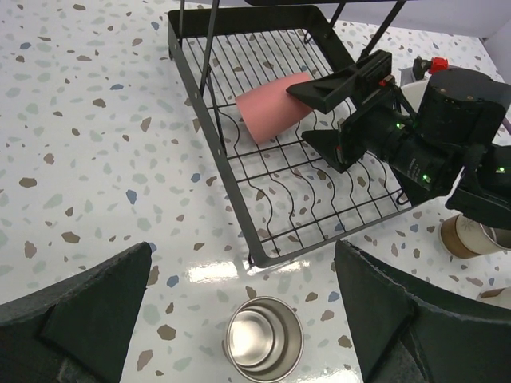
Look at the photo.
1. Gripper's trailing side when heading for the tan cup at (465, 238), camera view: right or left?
left
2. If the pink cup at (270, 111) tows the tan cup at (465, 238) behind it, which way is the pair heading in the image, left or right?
left
